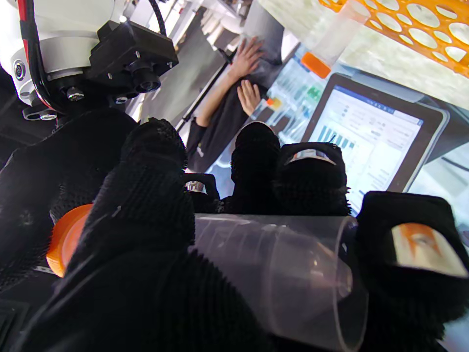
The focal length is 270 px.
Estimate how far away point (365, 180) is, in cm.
70.9
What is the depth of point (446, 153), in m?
0.597
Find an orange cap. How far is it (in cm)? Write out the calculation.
Position in the image: (312, 62)
Opposite edges: (304, 55), (328, 75)
Apparent size = √((328 − 304)² + (75 − 55)²) = 31 px
Physical size ≈ 3.3 cm
Distance = focal length × physical size ÷ apparent size = 270 × 3.3 ÷ 31 = 28.7 cm
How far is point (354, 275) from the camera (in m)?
0.074
